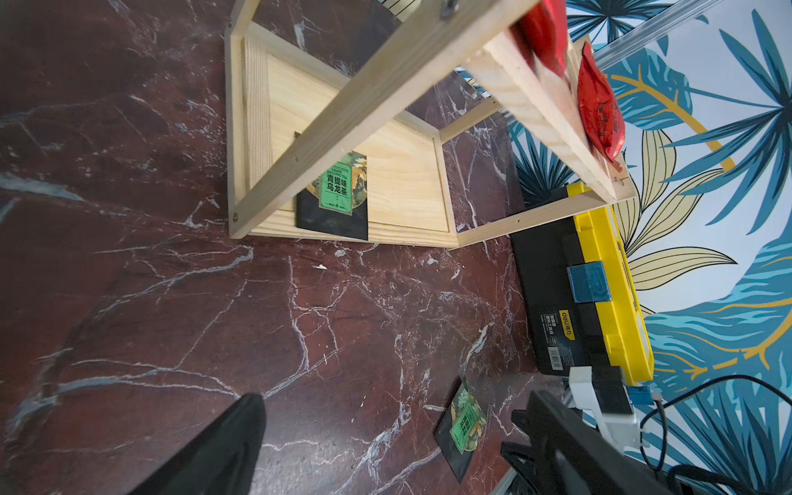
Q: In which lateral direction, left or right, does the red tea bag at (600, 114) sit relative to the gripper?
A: From what I can see, right.
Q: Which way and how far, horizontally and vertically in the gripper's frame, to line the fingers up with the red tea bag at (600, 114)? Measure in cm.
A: In the tool frame, pointing the fingers straight at the red tea bag at (600, 114) calls for a shift of 17.6 centimetres to the right and 7.6 centimetres up.
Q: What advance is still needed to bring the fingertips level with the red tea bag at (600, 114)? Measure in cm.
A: The red tea bag at (600, 114) is 19.7 centimetres ahead.
